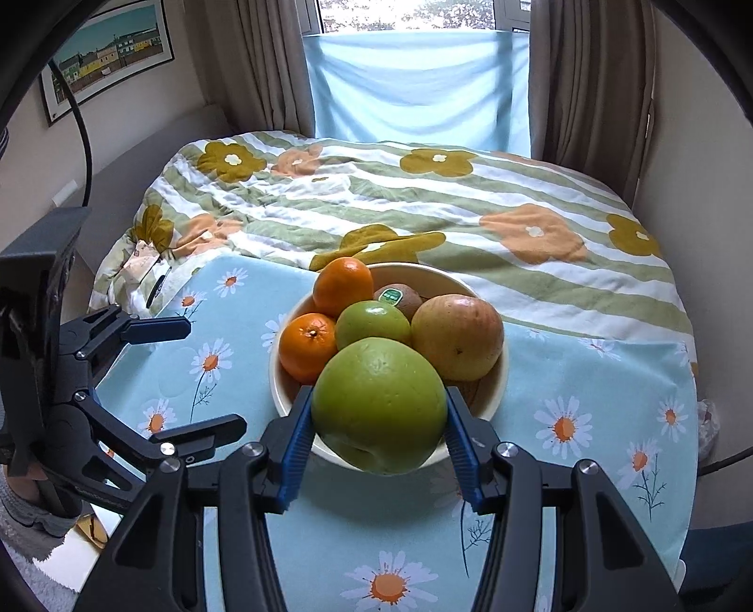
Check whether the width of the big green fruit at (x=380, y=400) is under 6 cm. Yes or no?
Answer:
Yes.
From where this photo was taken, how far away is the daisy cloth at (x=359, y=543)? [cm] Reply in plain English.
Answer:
In this image, the depth of the daisy cloth at (x=359, y=543) is roughly 16.8 cm.
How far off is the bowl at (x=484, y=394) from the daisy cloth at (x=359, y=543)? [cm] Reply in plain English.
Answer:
The real-world distance between the daisy cloth at (x=359, y=543) and the bowl at (x=484, y=394) is approximately 14.9 cm.
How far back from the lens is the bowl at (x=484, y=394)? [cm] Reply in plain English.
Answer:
Relative to the camera, the bowl at (x=484, y=394) sits at a depth of 20.6 cm.
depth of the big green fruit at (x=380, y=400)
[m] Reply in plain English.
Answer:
The z-distance from the camera to the big green fruit at (x=380, y=400) is 0.087 m.
